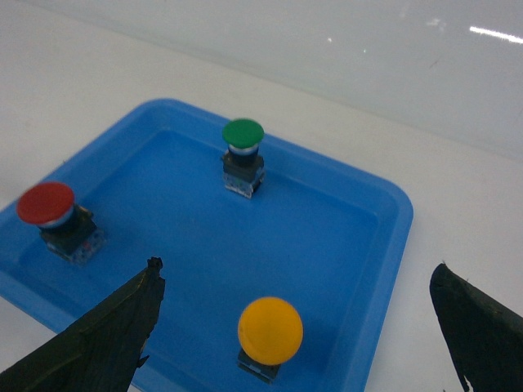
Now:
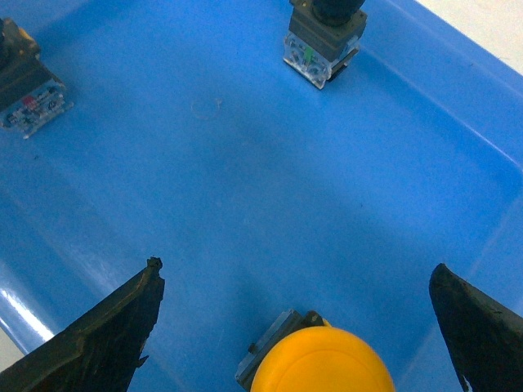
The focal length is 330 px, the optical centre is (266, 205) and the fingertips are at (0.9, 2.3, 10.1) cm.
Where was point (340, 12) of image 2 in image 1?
[247, 159]
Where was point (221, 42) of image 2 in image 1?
[188, 188]
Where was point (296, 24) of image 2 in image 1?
[226, 168]
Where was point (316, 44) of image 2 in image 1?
[240, 176]
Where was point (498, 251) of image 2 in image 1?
[372, 258]
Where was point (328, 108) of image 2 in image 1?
[257, 207]
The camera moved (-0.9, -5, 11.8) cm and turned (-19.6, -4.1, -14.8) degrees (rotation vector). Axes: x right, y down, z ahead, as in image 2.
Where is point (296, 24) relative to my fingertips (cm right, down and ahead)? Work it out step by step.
Match in image 1: (226, 168)
Lens distortion: small
With the camera's turn undone = (226, 168) rotated by (19.6, 4.1, 14.8) degrees = (274, 39)
Parallax in x = 274 − 296 = -22 px
Pixels from centre = 274 − 266 = 8 px
Depth = (focal length × move right − pixels from centre × move ahead) / parallax = (330 × (-0.9) − 8 × 11.8) / (-22) = (-297 − 94.4) / (-22) = -391.4 / (-22) = 17.8 cm
Right of the camera = (x − centre x) × depth / focal length = (296 − 266) × 17.8 / 330 = 1.6 cm
Down from the camera = (y − centre y) × depth / focal length = (24 − 205) × 17.8 / 330 = -9.8 cm
Offset = (right, down, depth) − fingertips = (1.6, -9.8, 17.8) − (0.9, 2.3, 10.1) = (0.7, -12.1, 7.7) cm
Is that point where the fingertips would close? no
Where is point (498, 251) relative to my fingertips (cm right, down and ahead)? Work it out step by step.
Match in image 1: (372, 258)
Lens distortion: small
With the camera's turn undone = (372, 258) rotated by (19.6, 4.1, 14.8) degrees = (395, 174)
Parallax in x = 395 − 498 = -103 px
Pixels from centre = 395 − 266 = 129 px
Depth = (focal length × move right − pixels from centre × move ahead) / parallax = (330 × (-0.9) − 129 × 11.8) / (-103) = (-297 − 1522.2) / (-103) = -1819.2 / (-103) = 17.7 cm
Right of the camera = (x − centre x) × depth / focal length = (498 − 266) × 17.7 / 330 = 12.4 cm
Down from the camera = (y − centre y) × depth / focal length = (251 − 205) × 17.7 / 330 = 2.5 cm
Offset = (right, down, depth) − fingertips = (12.4, 2.5, 17.7) − (0.9, 2.3, 10.1) = (11.5, 0.2, 7.6) cm
Is that point where the fingertips would close? no
